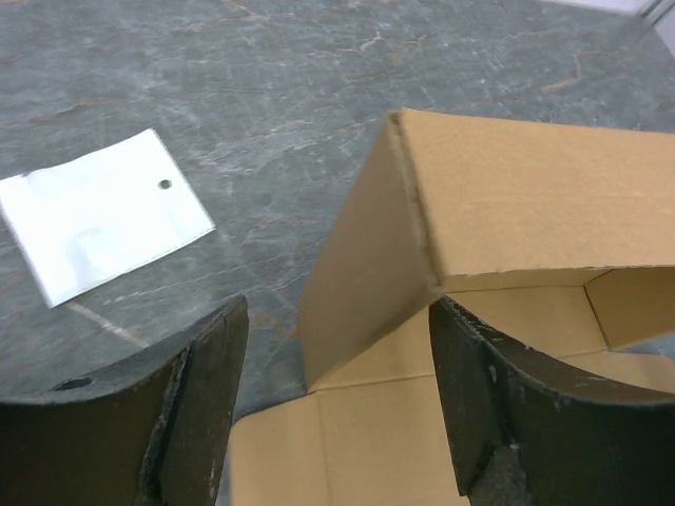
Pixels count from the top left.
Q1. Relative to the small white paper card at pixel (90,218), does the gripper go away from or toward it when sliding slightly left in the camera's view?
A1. Toward.

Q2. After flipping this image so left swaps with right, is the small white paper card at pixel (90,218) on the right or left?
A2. Right.

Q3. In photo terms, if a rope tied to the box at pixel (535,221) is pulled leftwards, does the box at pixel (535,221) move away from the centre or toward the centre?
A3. Toward the centre.

